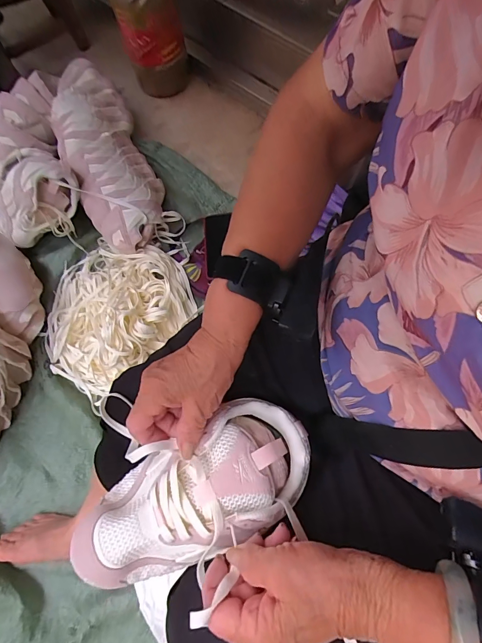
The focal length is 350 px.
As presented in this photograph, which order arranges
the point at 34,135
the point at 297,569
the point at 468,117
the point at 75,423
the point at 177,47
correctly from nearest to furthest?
the point at 468,117
the point at 297,569
the point at 75,423
the point at 34,135
the point at 177,47

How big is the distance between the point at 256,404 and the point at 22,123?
0.881 metres

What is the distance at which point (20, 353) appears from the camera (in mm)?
697

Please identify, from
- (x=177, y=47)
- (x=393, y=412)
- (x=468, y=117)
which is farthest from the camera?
(x=177, y=47)

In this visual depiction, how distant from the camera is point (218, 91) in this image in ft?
3.453

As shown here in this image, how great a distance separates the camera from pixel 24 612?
1.881 feet

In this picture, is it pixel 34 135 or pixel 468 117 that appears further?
pixel 34 135

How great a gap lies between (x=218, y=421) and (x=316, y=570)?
0.136 m

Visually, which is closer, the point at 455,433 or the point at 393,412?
the point at 455,433

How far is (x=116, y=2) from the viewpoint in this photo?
2.915ft

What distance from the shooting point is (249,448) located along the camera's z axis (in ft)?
1.006

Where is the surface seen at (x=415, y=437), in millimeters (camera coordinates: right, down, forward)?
(131, 87, 266)

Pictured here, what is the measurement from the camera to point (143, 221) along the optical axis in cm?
74.6

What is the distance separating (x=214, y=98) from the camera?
3.392 feet

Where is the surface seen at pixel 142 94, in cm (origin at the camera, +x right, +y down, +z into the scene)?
(-29.7, -68.3, 106.4)

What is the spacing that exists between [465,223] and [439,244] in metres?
0.016

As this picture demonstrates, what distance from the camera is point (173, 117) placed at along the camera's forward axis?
39.01 inches

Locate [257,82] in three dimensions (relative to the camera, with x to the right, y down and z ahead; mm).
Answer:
(50, -705, 1045)

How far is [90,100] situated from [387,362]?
93.2 centimetres

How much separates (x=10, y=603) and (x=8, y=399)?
334 millimetres

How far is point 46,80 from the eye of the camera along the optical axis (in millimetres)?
855

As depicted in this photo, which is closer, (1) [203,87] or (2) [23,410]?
(2) [23,410]

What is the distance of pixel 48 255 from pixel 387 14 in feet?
2.673
